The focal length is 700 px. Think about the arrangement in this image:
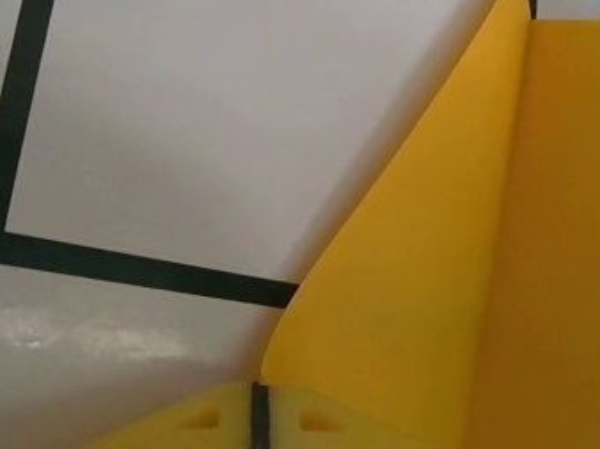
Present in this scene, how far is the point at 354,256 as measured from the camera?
0.379 ft

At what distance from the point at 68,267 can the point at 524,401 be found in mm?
81

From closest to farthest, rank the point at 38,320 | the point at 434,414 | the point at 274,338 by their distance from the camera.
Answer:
the point at 38,320 < the point at 274,338 < the point at 434,414

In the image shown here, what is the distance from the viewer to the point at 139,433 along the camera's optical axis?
0.08m

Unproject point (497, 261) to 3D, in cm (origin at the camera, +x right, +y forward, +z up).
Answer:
(3.7, 13.6, -0.7)

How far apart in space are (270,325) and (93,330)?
0.03 meters

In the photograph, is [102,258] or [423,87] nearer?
[102,258]

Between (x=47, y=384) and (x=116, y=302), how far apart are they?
0.01m

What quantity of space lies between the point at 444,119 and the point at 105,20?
2.59 inches

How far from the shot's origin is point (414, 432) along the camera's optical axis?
0.404 ft

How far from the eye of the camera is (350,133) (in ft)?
0.38

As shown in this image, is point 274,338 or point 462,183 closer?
point 274,338

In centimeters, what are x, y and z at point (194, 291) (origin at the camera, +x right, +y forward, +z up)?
(-1.5, 9.8, -0.9)

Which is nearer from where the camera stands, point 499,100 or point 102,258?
point 102,258

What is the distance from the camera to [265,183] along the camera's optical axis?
0.11 metres

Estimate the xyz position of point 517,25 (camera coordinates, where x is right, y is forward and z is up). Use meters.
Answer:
(0.044, 0.144, 0.041)

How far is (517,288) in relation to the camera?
0.432 feet

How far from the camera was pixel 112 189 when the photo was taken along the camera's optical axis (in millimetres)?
91

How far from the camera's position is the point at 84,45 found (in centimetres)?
8.9

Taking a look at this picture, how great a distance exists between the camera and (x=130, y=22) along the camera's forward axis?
0.09 metres

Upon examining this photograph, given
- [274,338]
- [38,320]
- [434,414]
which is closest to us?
[38,320]

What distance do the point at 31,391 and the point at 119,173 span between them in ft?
0.10
